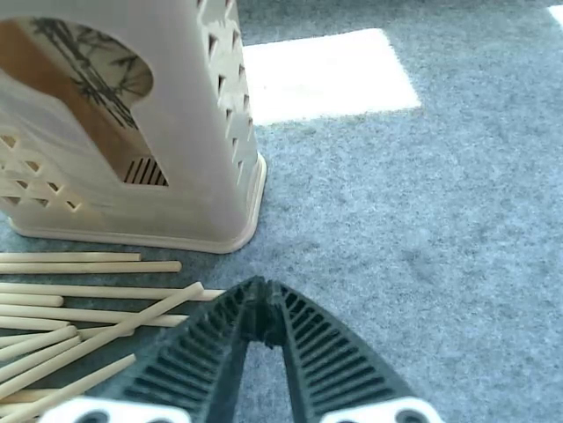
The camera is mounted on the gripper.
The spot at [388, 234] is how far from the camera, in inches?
8.5 inches

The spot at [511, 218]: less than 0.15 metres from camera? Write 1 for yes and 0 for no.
0

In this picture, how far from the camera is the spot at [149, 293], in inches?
7.9 inches

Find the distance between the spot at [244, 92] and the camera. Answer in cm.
18.0 centimetres

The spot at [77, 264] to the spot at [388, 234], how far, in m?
0.166 metres

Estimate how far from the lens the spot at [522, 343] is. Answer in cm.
18.4 centimetres

